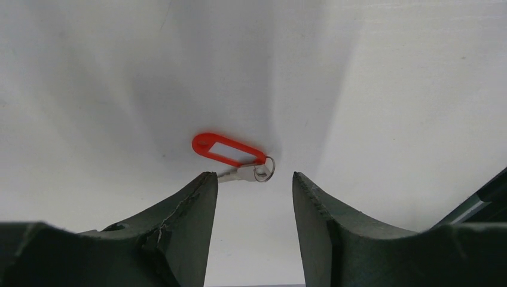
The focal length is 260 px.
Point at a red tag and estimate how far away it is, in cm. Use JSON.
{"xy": [215, 146], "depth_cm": 16.1}
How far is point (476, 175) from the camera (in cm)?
19.3
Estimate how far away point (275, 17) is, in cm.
10.1
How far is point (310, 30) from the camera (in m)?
0.105
